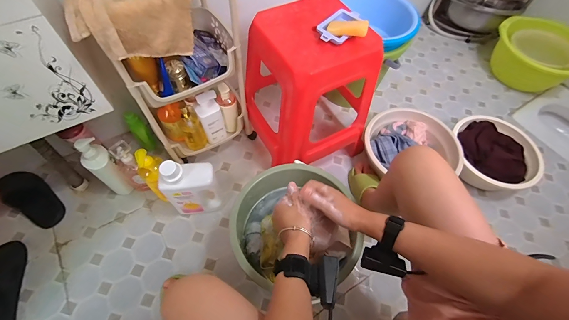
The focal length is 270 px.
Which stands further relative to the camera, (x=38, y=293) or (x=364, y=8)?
(x=364, y=8)

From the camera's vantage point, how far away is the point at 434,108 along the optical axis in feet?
4.036

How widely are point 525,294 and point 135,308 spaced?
2.954 feet

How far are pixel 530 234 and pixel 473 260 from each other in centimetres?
83.3

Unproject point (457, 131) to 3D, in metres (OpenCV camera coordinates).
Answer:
(0.675, -0.113, 1.050)

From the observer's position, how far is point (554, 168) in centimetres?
107.7

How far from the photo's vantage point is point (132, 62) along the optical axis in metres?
0.668

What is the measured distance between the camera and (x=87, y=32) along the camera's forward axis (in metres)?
0.497

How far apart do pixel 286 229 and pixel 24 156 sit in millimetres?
1039

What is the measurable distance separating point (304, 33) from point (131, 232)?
2.704 feet

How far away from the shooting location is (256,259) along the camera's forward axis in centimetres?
69.1

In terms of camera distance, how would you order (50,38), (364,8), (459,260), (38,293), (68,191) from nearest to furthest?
1. (459,260)
2. (50,38)
3. (38,293)
4. (68,191)
5. (364,8)

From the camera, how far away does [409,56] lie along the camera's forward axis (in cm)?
141.1

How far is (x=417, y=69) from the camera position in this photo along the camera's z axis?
1361 mm

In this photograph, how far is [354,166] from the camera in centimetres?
104.5

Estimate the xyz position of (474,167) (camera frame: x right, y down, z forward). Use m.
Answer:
(0.667, 0.026, 0.946)

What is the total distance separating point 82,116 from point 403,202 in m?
0.765

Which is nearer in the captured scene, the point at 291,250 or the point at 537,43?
the point at 291,250

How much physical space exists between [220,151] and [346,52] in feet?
2.044

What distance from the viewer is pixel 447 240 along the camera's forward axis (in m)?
0.399

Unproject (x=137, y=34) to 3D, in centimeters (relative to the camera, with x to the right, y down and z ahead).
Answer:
(-29.8, -25.4, 54.7)

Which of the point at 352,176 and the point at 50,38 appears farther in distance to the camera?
the point at 352,176

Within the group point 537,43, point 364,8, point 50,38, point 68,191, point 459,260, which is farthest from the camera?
point 537,43
